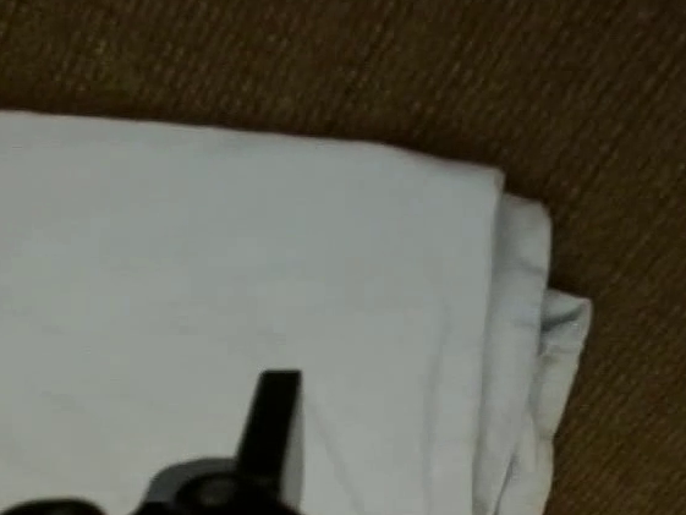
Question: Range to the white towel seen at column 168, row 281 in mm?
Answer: approx. 277 millimeters

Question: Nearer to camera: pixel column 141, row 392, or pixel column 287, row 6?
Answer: pixel column 287, row 6

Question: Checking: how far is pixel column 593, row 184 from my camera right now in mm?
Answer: approx. 262 millimeters

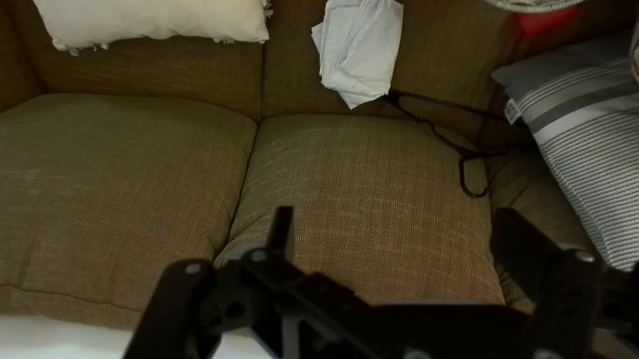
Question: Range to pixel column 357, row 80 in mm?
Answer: approx. 763 millimeters

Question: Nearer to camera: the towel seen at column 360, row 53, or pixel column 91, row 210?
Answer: pixel column 91, row 210

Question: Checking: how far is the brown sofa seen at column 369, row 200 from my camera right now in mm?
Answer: approx. 656 millimeters

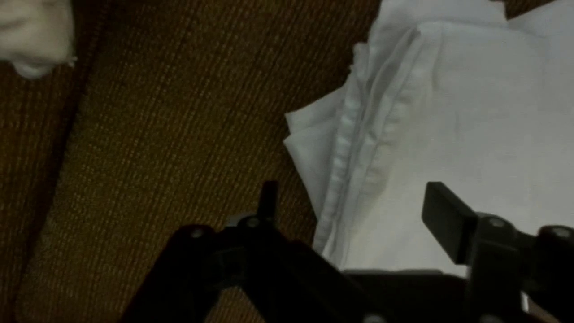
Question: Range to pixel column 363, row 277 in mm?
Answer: approx. 92 millimeters

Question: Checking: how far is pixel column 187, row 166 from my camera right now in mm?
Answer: approx. 204 millimeters

